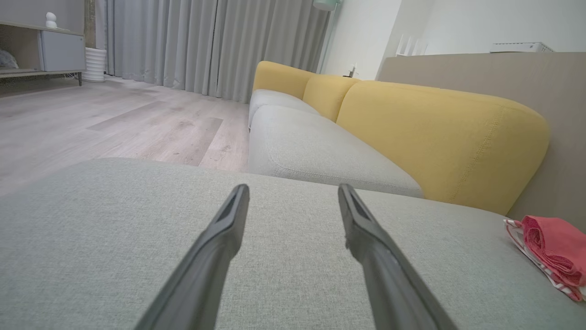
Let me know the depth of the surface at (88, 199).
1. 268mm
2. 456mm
1. 268mm
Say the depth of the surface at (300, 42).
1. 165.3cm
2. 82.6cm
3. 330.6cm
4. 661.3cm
3. 330.6cm
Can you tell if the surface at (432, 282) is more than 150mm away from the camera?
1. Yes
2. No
1. Yes
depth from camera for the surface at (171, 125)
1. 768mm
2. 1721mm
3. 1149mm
2. 1721mm
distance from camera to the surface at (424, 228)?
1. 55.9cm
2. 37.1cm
2. 37.1cm
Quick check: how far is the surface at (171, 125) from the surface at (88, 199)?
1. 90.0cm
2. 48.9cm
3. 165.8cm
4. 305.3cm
3. 165.8cm
